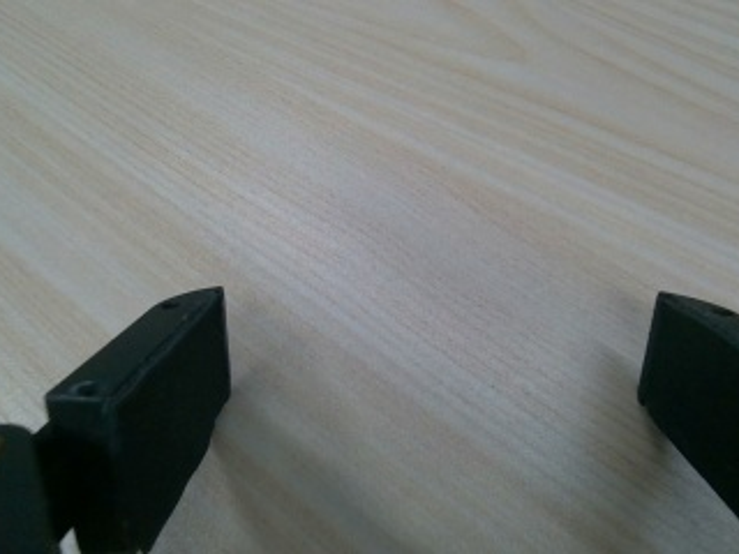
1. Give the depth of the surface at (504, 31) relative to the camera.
15.5cm
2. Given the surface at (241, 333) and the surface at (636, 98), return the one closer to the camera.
The surface at (241, 333)
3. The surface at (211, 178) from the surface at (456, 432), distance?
8.6cm
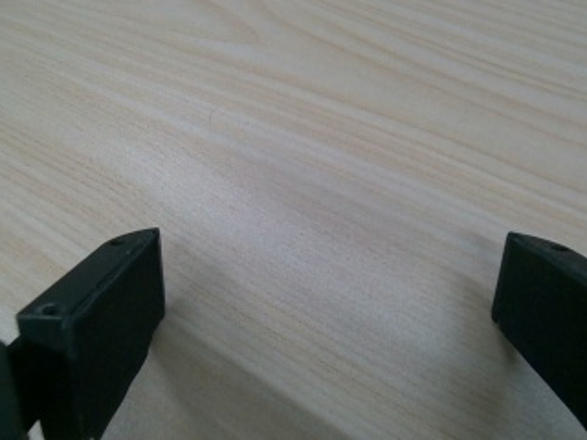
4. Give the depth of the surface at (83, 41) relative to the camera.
15.0cm
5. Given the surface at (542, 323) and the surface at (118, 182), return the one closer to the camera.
The surface at (542, 323)
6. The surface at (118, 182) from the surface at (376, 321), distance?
8.5cm
